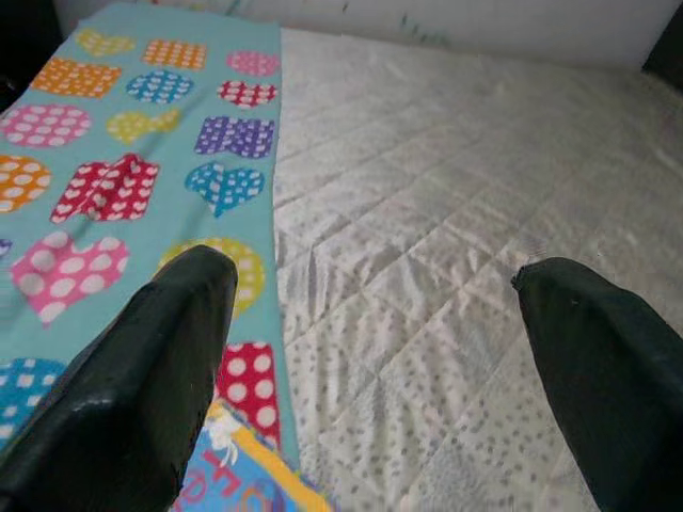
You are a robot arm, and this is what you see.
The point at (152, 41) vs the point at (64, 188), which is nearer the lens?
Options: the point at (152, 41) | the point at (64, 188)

the point at (64, 188)

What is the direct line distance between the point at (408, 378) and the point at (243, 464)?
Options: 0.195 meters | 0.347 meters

0.195 meters

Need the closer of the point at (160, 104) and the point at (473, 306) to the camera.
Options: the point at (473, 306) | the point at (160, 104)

the point at (473, 306)

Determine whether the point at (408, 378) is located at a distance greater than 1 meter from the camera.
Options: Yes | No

No

